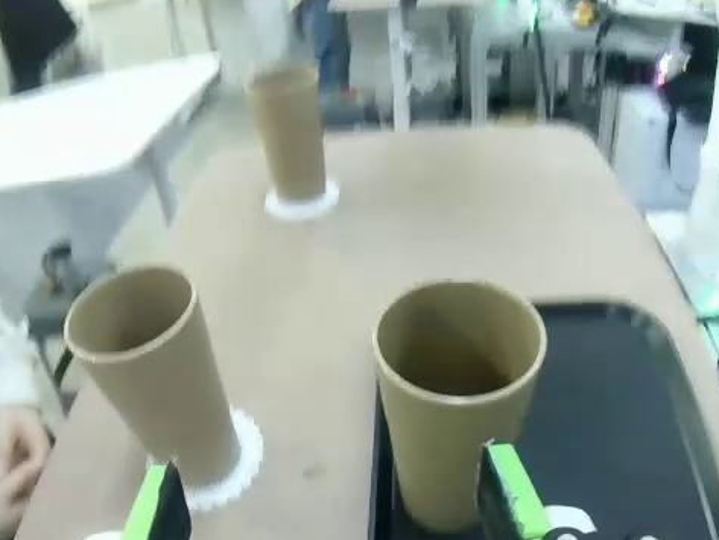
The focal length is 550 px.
[request] From where this photo was taken, how far away is the point at column 210, row 368?
A: 0.34 m
B: 0.59 m
[reply] A
[request] How far away does the point at column 601, row 397 sit from the point where this was shot?
A: 0.80 m
B: 0.41 m
[reply] B
[request] is the point at column 297, row 152 further away than 1 m from cam
A: No
B: Yes
[reply] A
[request] Out of the point at column 570, row 50 and the point at column 43, row 50, which one is the farther away?
A: the point at column 570, row 50
B: the point at column 43, row 50
[reply] B
[request] which is nearer, the point at column 12, row 266 or the point at column 648, row 174
A: the point at column 12, row 266
B: the point at column 648, row 174
[reply] A
